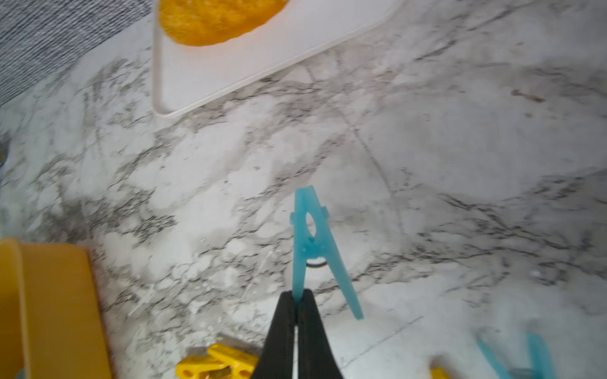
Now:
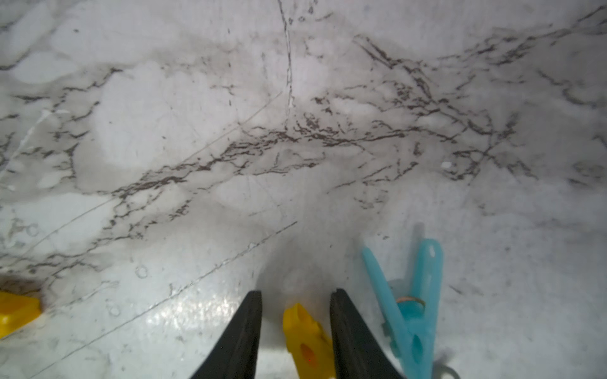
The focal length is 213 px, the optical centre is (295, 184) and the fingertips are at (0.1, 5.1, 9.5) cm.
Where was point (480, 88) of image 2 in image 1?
[546, 216]
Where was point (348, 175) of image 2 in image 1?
[454, 282]
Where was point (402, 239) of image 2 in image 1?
[513, 333]
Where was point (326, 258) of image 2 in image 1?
[451, 345]
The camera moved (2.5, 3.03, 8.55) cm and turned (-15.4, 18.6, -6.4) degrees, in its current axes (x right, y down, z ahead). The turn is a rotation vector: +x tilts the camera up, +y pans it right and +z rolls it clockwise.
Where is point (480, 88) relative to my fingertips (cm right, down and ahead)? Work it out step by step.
Same point in image 1: (546, 216)
Lens distortion: small, but non-square pixels can throw off triangulation
Estimated depth ≈ 9.2 cm
Right of the camera ≈ 8.0 cm
Down from the camera ≈ -3.8 cm
Offset = (right, down, depth) − fingertips = (8.0, -3.8, 9.2) − (0.1, 5.1, 9.5) = (7.9, -8.9, -0.3) cm
Between the fingers? no
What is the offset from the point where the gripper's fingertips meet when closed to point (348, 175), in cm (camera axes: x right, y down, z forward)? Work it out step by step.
Same point in image 1: (454, 282)
Lens distortion: small, but non-square pixels can throw off triangulation
Estimated depth ≈ 9.4 cm
Right of the camera = (x − centre x) × depth ÷ focal length = (348 − 295) × 9.4 ÷ 213 = 2.3 cm
Down from the camera = (y − centre y) × depth ÷ focal length = (175 − 184) × 9.4 ÷ 213 = -0.4 cm
Offset = (right, down, depth) − fingertips = (2.3, -0.4, 9.4) − (0.1, 5.1, 9.5) = (2.2, -5.5, -0.1) cm
Between the fingers? no
